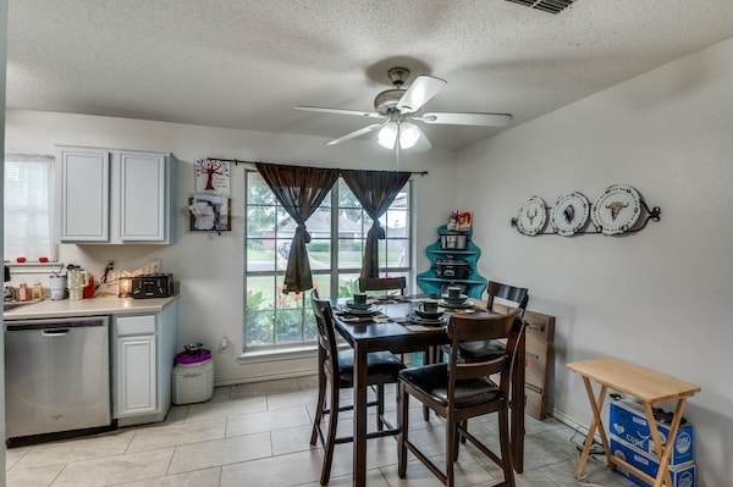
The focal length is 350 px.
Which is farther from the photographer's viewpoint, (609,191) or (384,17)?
(609,191)

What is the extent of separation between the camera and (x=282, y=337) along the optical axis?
3764 mm

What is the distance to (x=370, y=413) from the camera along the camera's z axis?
2876mm

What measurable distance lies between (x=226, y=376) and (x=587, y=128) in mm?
3851

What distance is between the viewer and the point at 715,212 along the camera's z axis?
1933mm

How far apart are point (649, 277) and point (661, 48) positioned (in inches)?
53.6

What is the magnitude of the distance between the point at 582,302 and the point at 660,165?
3.52 ft

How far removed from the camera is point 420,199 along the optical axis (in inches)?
162

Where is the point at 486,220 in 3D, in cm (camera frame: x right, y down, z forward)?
(130, -25, 377)

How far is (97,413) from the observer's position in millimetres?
2577

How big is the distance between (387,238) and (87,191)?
284 cm

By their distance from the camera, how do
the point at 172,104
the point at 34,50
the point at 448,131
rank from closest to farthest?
1. the point at 34,50
2. the point at 172,104
3. the point at 448,131

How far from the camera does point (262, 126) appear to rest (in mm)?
3384

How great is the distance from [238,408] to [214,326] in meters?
0.85

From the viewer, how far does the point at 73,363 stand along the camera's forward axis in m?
2.52

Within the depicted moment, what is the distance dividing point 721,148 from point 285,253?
3.42 m

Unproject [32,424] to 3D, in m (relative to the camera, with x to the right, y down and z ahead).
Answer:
(-2.33, 1.26, 2.47)

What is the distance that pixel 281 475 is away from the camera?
2153 mm

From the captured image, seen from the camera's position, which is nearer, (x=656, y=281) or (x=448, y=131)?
(x=656, y=281)

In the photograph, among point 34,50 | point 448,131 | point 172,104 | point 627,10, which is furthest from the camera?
point 448,131

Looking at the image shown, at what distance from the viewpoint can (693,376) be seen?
6.59ft

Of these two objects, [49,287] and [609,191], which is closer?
[609,191]

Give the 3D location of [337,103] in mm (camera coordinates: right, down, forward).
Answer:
(-228, -1117, 2784)
